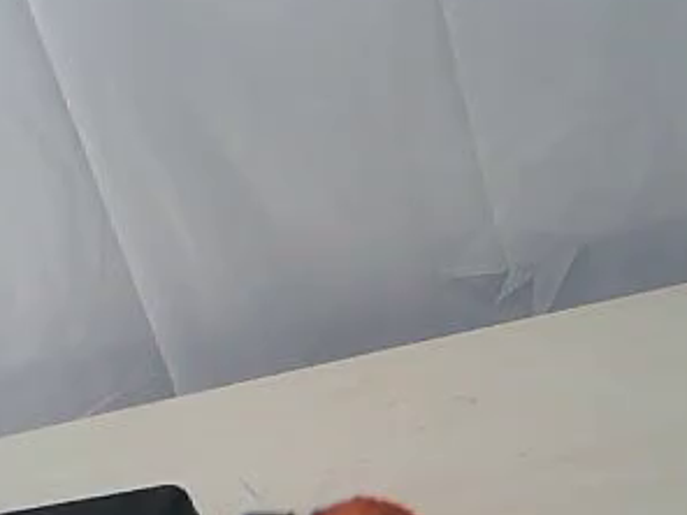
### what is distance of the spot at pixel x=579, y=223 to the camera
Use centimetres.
74.5cm.

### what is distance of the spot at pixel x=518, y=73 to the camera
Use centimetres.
71.5cm.

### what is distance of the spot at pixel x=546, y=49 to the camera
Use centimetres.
70.9cm.

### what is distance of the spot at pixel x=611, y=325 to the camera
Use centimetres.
66.6cm.

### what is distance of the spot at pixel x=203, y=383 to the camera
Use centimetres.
79.8cm.

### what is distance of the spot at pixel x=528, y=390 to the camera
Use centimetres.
62.3cm.

